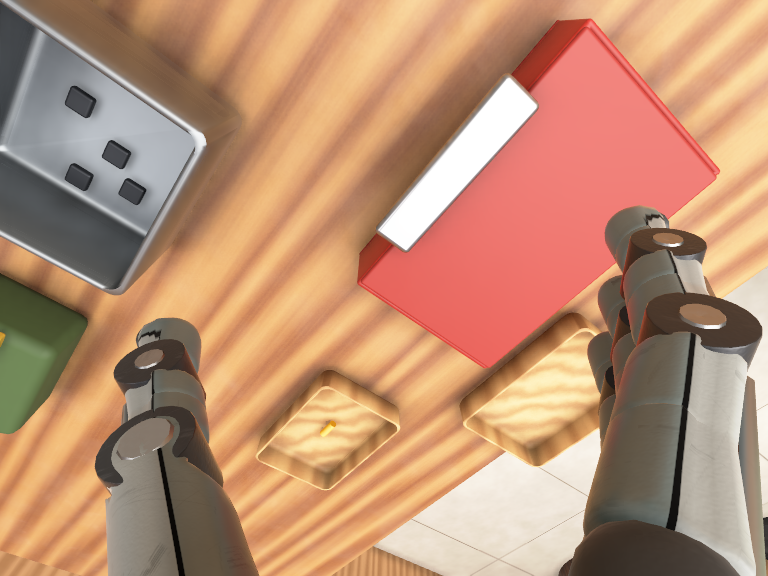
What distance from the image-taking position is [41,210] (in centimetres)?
30.3

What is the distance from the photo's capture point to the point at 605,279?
1.263ft

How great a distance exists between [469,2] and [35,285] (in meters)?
0.426

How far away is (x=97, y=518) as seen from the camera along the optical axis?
568 mm

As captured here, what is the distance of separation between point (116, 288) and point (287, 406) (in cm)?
22.8

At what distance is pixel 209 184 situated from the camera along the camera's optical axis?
337 mm

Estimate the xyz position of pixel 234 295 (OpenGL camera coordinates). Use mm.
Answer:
(-137, -7, -390)

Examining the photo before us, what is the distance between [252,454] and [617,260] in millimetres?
499

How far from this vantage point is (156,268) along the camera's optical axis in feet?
1.232

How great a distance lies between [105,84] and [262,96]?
0.106 metres

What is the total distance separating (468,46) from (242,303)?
28.0 centimetres

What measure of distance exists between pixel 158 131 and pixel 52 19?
0.094 meters

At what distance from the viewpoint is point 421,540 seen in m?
2.011

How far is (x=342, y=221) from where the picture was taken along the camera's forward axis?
1.162 feet

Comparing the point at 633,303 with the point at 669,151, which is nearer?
the point at 633,303

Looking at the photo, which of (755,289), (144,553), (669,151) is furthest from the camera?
(755,289)

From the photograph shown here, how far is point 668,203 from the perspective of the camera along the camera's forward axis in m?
0.288

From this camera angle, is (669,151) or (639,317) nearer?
(639,317)

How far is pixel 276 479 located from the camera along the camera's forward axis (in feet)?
1.734

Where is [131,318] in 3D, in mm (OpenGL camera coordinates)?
(-239, -29, -403)

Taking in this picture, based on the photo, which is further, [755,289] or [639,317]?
[755,289]

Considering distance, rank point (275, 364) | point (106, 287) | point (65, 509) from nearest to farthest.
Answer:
point (106, 287) < point (275, 364) < point (65, 509)

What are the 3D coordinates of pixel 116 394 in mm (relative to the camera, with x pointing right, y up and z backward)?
(-284, -113, -453)
